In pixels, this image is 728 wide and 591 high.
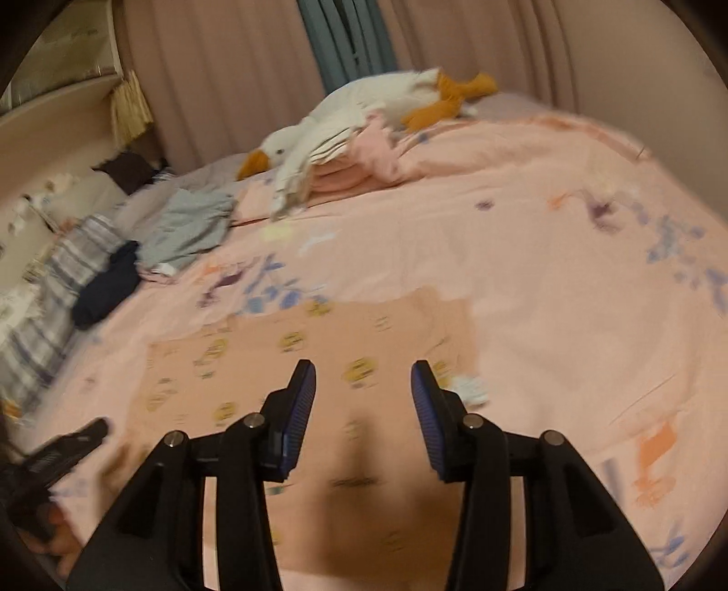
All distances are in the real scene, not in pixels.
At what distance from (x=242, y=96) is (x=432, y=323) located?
4.820 feet

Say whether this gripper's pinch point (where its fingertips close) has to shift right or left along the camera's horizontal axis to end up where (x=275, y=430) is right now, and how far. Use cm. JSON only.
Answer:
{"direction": "left", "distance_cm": 2.8}

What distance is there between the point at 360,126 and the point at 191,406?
51.5 centimetres

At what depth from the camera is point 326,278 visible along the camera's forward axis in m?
0.34

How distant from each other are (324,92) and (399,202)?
3.342 ft

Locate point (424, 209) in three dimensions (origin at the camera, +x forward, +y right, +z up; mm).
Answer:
(403, 92, 134)

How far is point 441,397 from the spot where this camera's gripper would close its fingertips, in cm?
4.5

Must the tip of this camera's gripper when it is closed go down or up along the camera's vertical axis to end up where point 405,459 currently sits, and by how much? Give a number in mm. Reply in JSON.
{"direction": "down", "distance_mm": 65}

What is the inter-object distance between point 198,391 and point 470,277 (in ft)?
1.01

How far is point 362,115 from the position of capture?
469 millimetres

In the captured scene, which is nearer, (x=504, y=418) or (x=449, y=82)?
(x=504, y=418)

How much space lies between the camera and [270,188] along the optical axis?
0.59 m

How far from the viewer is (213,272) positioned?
0.46 m

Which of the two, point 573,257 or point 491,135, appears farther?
point 491,135

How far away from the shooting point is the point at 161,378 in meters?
0.28

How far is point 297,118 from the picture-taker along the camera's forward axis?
1126mm

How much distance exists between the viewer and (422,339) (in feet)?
0.72

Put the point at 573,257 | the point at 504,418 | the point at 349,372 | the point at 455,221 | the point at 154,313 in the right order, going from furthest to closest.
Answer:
the point at 154,313 → the point at 455,221 → the point at 573,257 → the point at 349,372 → the point at 504,418

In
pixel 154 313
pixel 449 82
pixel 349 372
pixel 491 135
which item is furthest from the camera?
pixel 449 82

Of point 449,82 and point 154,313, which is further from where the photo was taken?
point 449,82

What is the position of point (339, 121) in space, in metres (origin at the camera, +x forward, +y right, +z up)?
(0.479, -0.050, 0.354)

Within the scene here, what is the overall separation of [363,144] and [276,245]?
0.23m

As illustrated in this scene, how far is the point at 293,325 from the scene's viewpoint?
0.28 meters

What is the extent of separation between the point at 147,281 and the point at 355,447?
2.195 feet

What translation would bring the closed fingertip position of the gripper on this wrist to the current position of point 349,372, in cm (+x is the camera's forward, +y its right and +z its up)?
(8.6, -1.3, -2.3)

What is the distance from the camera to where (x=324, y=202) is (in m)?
0.51

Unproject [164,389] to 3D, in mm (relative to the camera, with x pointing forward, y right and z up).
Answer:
(259, -242, -112)
